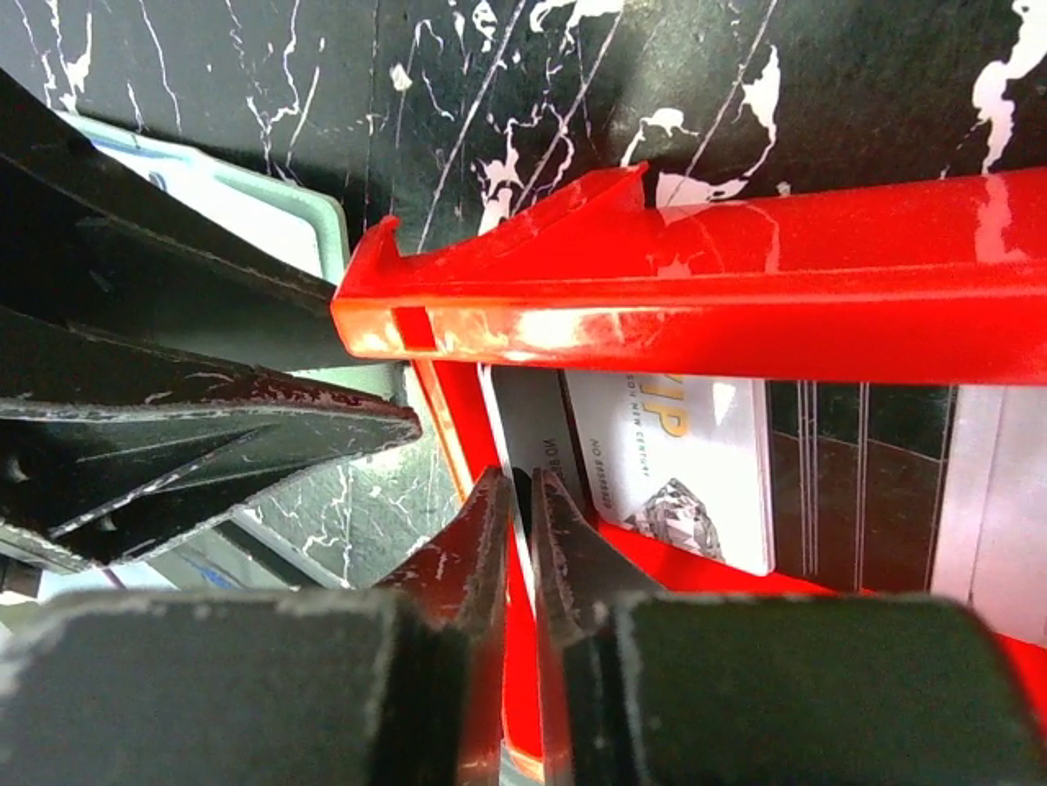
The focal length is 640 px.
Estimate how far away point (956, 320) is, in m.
0.065
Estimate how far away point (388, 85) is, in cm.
16.6
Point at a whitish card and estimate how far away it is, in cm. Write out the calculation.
Position in the image: (679, 459)
Opposite edges: (587, 469), (770, 476)
Apparent size = sqrt((770 - 587)**2 + (476 - 469)**2) = 183 px
Actual size ~ 4.8 cm
Depth = focal length * actual size / apparent size = 640 * 4.8 / 183 = 16.8 cm
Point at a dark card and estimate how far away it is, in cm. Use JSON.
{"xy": [851, 474], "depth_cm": 14.9}
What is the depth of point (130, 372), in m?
0.113
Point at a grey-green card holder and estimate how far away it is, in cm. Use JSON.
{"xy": [296, 221], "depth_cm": 19.2}
